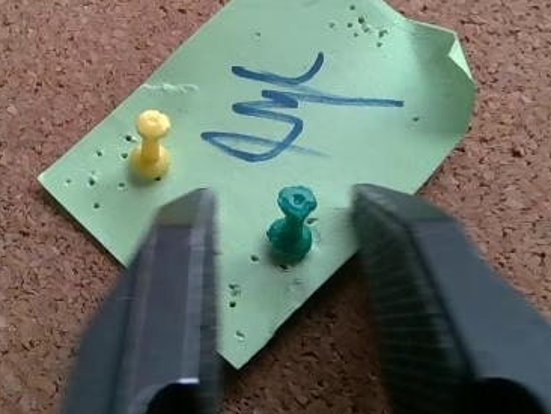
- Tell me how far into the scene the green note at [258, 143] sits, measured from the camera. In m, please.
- Around 0.113 meters
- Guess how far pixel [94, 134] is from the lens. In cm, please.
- Around 11.1 centimeters
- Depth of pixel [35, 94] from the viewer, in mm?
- Around 116 millimeters
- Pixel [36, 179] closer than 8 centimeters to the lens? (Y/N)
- N
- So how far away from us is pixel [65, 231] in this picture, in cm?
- Around 10.4 centimeters
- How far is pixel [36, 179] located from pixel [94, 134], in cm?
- Around 1.4 centimeters
